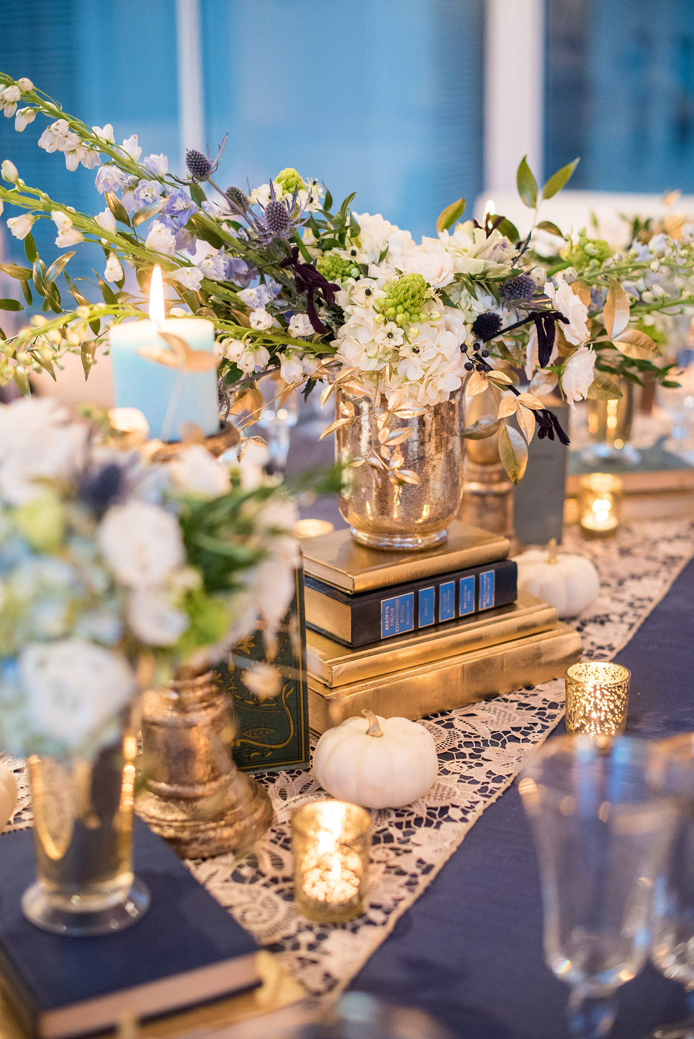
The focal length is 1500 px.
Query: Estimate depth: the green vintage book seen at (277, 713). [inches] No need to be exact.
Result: Approx. 47 inches
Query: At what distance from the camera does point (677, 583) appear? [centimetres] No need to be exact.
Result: Approx. 162 centimetres
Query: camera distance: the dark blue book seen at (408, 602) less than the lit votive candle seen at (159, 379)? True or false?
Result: False
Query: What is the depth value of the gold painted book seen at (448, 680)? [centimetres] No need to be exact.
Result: Approx. 130 centimetres
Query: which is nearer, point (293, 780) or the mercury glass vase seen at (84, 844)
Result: The mercury glass vase seen at (84, 844)
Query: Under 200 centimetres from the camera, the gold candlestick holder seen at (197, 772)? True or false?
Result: True
